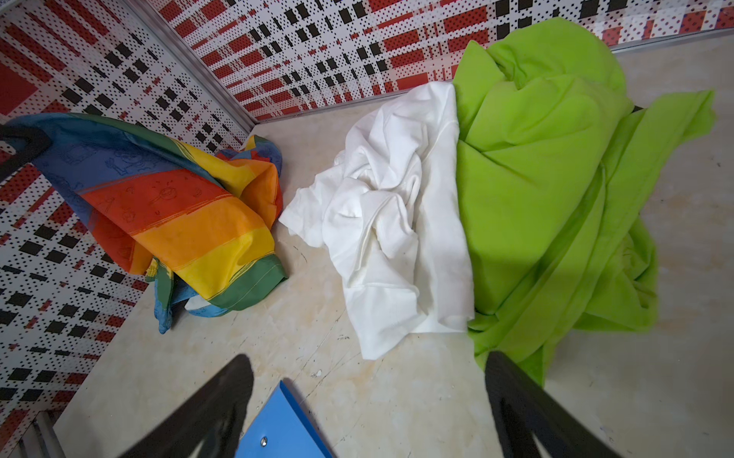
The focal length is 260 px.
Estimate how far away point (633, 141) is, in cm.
17.2
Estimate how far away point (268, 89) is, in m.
0.683
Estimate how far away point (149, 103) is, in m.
0.604
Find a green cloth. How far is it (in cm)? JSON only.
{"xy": [562, 158], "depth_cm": 18.0}
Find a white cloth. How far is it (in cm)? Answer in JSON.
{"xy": [378, 207], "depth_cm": 23.7}
